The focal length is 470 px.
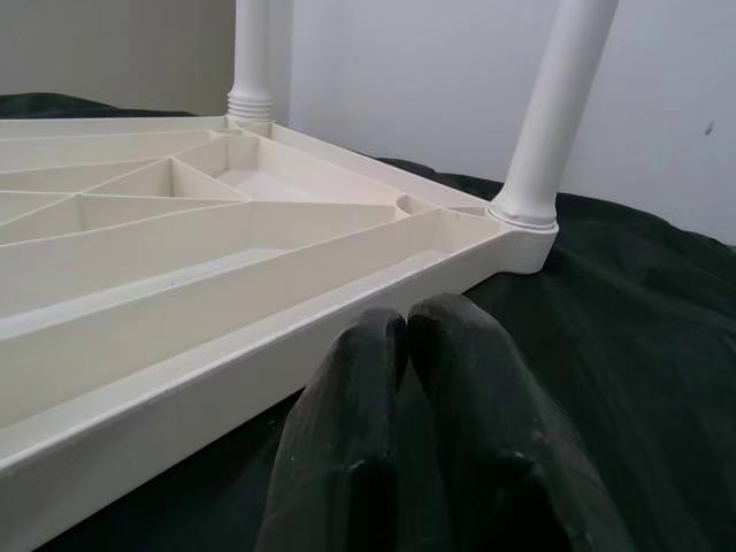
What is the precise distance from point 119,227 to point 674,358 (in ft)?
0.910

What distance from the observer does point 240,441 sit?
16.4 cm

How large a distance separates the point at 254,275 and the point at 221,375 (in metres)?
0.068

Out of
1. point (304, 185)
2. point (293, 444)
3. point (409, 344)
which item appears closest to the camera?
point (293, 444)

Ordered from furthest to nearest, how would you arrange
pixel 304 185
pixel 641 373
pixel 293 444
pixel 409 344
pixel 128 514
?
1. pixel 304 185
2. pixel 641 373
3. pixel 128 514
4. pixel 409 344
5. pixel 293 444

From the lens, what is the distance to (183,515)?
0.423 ft

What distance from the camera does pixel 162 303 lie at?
176 mm

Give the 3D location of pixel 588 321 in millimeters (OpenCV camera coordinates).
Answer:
(126, 30, 267)

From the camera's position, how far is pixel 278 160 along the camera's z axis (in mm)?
409

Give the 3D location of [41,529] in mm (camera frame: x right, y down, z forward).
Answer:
(-85, 67, 120)

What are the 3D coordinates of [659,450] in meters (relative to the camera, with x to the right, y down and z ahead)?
(0.114, 0.071, 0.182)

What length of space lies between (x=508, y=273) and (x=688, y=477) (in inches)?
6.05

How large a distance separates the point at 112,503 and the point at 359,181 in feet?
0.876

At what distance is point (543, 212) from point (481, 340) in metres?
0.234

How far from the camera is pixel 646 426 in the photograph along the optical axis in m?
0.192

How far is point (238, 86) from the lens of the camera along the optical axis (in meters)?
0.423

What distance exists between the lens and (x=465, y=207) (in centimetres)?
30.8

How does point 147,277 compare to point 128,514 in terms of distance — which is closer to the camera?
point 128,514

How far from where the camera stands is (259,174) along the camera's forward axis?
41.8cm

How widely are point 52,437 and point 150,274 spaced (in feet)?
0.425

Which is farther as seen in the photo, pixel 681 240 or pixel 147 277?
pixel 681 240

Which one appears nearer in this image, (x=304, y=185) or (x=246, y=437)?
(x=246, y=437)

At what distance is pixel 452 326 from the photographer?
0.262 feet
